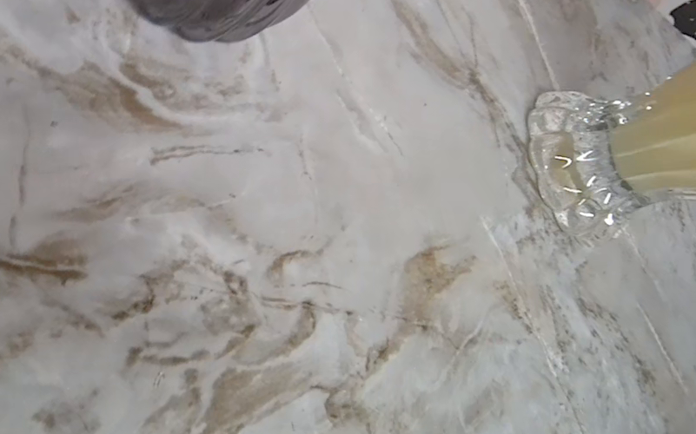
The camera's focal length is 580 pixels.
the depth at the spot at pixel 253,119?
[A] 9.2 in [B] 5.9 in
[A]
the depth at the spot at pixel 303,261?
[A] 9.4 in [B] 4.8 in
[A]
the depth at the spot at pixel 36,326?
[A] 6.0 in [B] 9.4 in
[A]
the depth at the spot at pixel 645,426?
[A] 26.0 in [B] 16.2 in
[B]
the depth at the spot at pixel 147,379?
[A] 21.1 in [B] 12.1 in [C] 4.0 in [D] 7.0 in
[D]
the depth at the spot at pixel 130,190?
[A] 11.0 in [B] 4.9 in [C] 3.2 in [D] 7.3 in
[D]
